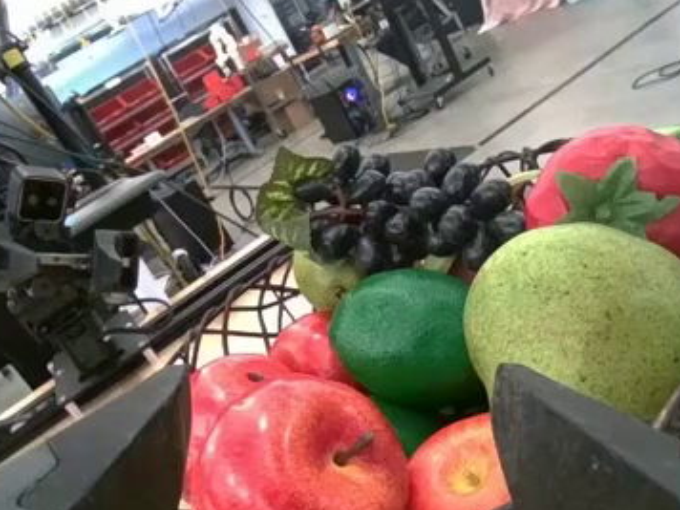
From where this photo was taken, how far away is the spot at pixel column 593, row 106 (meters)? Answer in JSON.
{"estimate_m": 3.908}

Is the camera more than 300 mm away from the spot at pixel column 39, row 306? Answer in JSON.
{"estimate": true}

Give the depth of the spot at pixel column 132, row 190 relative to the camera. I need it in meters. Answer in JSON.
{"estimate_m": 1.225}

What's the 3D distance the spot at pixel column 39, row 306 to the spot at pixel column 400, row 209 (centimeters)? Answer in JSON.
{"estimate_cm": 52.5}

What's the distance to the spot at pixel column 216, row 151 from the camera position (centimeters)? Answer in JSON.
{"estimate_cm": 553.3}

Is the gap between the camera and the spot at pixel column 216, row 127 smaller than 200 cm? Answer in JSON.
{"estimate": false}

